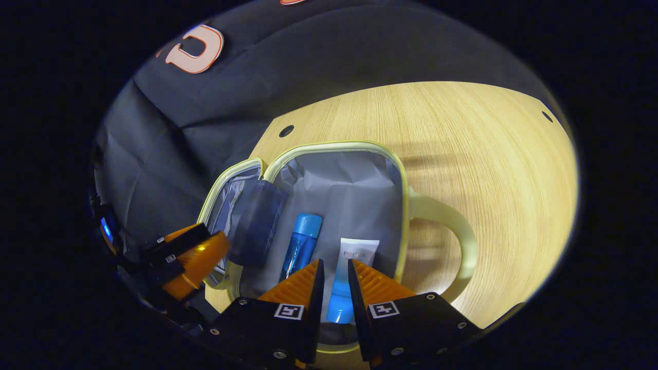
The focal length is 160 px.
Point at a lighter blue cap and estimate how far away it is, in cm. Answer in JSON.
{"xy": [309, 224], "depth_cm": 23.1}
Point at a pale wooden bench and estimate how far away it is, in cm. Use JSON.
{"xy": [462, 153], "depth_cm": 18.8}
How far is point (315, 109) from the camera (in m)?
0.419
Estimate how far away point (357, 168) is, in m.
0.231
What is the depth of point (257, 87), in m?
0.348
